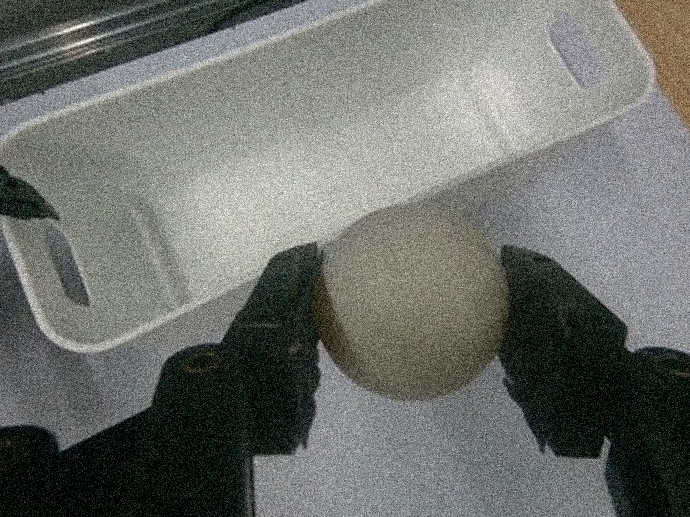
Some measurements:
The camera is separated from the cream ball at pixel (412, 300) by 88 mm.
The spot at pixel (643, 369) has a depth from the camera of 66 mm.
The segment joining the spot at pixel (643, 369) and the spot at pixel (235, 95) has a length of 212 mm.
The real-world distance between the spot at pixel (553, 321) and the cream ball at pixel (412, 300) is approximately 25 mm.
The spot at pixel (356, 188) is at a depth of 289 mm.
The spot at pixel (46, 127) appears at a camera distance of 197 mm.
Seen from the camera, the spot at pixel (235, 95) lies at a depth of 229 mm.
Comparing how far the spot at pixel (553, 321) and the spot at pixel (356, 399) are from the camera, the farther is the spot at pixel (356, 399).
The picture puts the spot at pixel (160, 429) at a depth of 59 mm.
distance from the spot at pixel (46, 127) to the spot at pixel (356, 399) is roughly 197 mm
